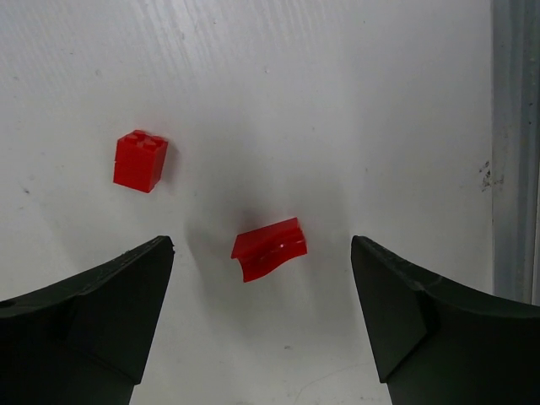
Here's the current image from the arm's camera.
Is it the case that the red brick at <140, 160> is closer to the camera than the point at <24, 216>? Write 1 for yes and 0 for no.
1

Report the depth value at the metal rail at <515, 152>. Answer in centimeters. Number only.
13.9

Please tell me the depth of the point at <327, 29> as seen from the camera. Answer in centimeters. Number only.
12.2

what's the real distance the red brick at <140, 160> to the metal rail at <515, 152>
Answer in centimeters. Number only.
15.7

